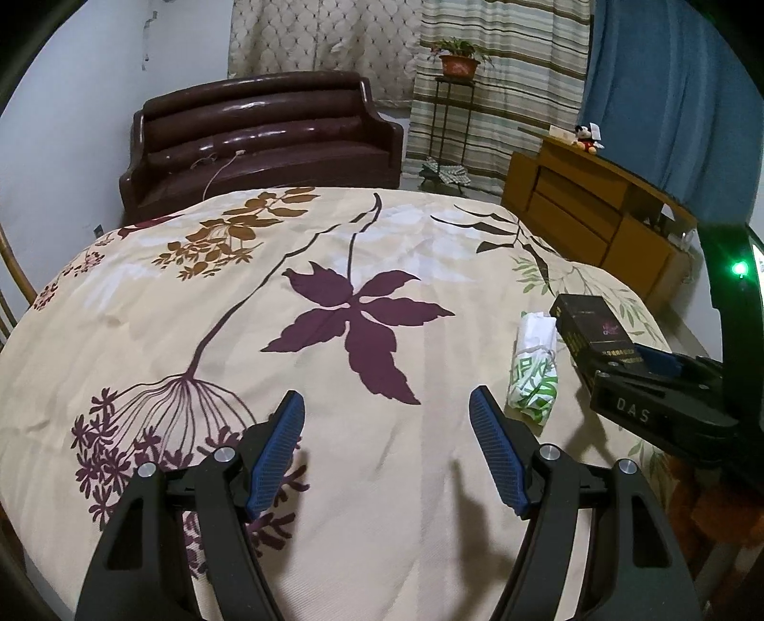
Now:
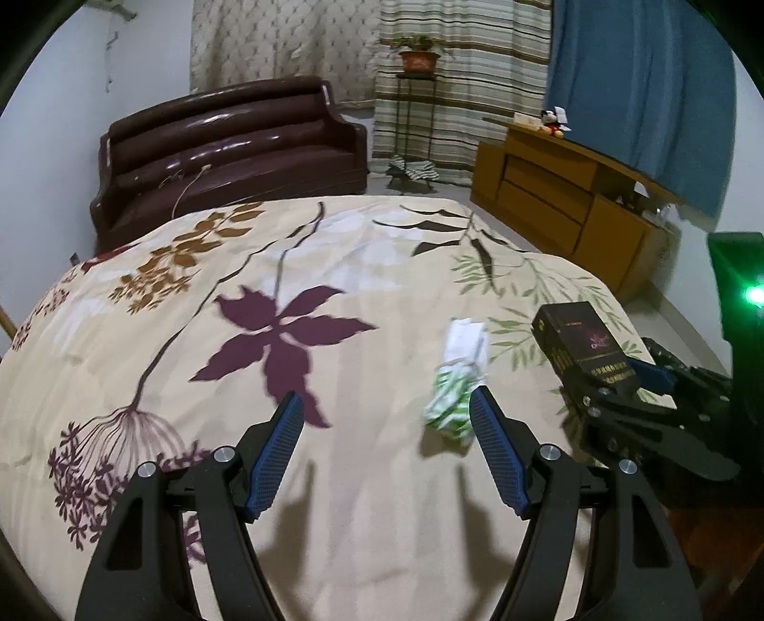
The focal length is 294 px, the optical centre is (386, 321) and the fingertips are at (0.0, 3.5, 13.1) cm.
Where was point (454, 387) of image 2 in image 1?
[539, 370]
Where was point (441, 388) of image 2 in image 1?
[526, 371]
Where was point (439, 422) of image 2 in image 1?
[527, 401]
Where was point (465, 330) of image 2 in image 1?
[540, 322]
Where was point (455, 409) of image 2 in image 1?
[539, 389]
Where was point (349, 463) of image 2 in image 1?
[440, 439]
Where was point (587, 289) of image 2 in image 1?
[627, 300]
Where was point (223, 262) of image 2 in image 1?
[286, 238]
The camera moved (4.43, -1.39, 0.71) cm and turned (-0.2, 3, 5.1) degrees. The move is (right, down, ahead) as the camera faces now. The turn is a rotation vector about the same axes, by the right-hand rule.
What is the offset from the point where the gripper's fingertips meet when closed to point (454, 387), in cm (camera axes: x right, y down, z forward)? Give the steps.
Match in image 1: (539, 370)
Lens distortion: too large to triangulate
Depth ≈ 14.3 cm
Right of the camera ≈ 3.4 cm
Down from the camera ≈ 3.4 cm
Offset = (right, down, depth) - fingertips = (3.4, 3.4, 14.3) - (0.0, 3.5, 13.1) = (3.4, -0.1, 1.2) cm
Is that point where the fingertips would close? maybe
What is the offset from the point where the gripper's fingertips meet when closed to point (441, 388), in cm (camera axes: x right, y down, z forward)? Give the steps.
Match in image 1: (526, 371)
Lens distortion: too large to triangulate
Depth ≈ 14.2 cm
Right of the camera ≈ 2.7 cm
Down from the camera ≈ 3.4 cm
Offset = (right, down, depth) - fingertips = (2.7, 3.4, 14.2) - (0.0, 3.5, 13.1) = (2.7, -0.1, 1.1) cm
Is that point where the fingertips would close? maybe
